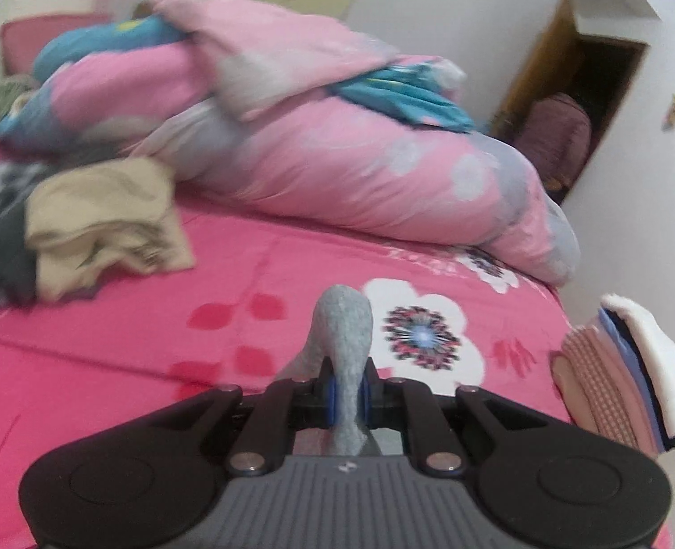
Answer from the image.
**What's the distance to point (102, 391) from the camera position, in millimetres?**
Roughly 229 millimetres

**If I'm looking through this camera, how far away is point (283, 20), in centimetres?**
Roughly 41.6 centimetres

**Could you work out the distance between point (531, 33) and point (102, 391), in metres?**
Roughly 2.958 metres

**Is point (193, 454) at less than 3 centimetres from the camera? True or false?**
False

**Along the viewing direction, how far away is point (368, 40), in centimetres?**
Roughly 58.4 centimetres

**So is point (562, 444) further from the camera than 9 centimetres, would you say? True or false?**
False

